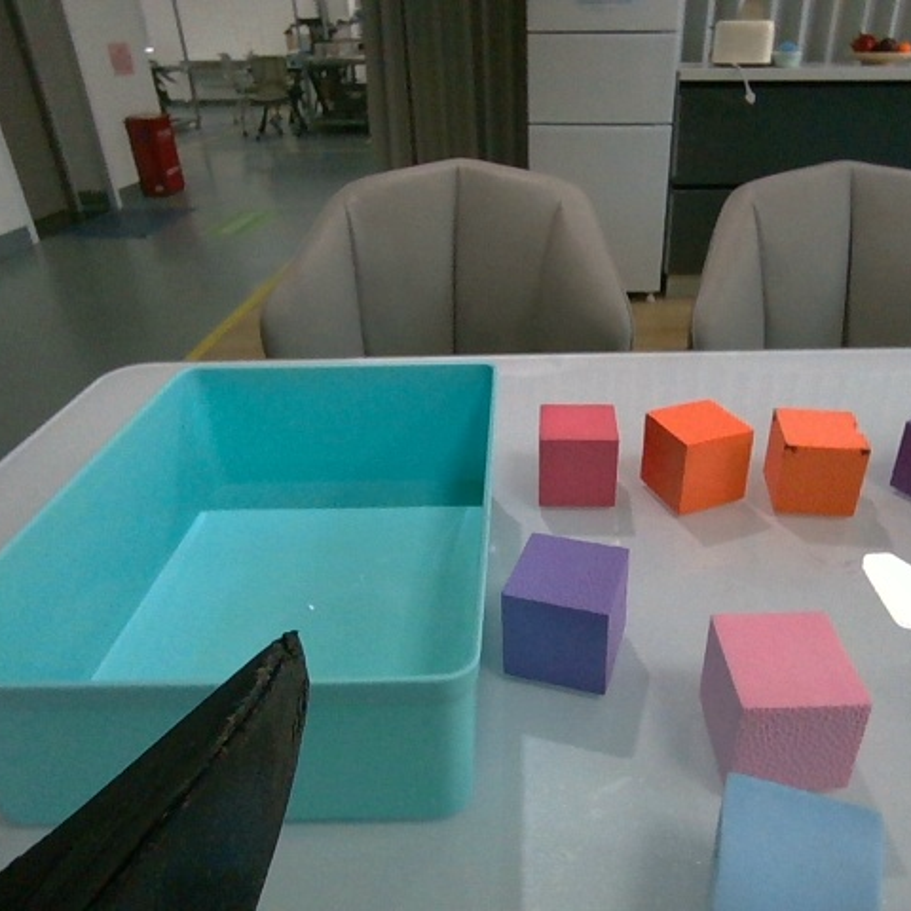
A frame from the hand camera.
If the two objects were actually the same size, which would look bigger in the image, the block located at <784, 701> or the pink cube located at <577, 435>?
The block.

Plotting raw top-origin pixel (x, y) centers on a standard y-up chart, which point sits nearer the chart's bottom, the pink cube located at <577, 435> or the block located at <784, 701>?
The pink cube.

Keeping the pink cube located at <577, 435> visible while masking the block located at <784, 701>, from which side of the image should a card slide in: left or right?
Right.

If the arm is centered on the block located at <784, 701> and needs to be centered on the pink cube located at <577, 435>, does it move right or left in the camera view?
Left.

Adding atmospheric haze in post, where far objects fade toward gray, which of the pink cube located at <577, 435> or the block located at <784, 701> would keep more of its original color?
The block.

